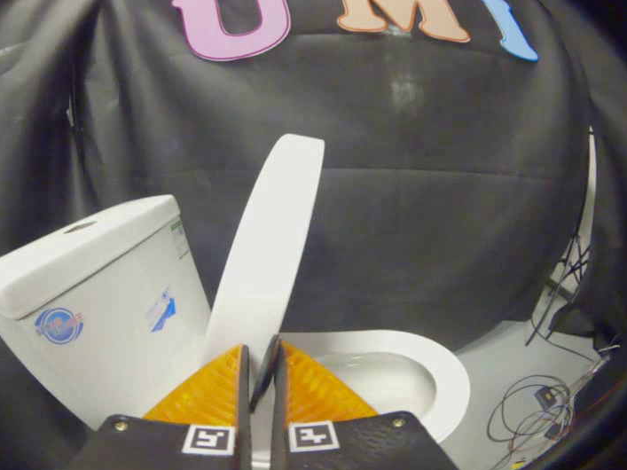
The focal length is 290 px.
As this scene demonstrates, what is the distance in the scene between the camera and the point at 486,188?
0.672 metres

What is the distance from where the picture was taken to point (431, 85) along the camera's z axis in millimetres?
594

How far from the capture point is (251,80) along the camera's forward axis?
625 mm

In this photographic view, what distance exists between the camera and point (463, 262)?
2.474 ft

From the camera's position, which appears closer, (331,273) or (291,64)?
(291,64)

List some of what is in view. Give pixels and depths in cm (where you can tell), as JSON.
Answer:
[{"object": "tank", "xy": [90, 298], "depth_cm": 23.3}, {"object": "raised toilet lid", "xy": [267, 249]}]

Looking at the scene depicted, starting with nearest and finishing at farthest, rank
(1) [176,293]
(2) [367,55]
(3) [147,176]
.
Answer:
(1) [176,293], (2) [367,55], (3) [147,176]

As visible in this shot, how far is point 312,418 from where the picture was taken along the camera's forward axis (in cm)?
7.8

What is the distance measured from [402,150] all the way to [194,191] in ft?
1.834

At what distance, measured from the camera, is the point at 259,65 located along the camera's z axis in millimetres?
607

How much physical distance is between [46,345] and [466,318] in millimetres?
1028

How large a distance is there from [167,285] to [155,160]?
19.36 inches

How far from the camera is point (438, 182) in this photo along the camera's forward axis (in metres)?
0.687

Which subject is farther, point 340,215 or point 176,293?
point 340,215

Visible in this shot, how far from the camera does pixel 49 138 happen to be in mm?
435

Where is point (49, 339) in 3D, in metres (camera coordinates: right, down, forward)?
(-0.243, 0.116, 0.171)

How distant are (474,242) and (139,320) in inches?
31.52

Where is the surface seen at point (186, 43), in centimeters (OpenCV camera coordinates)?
(-31.7, -61.7, 58.0)
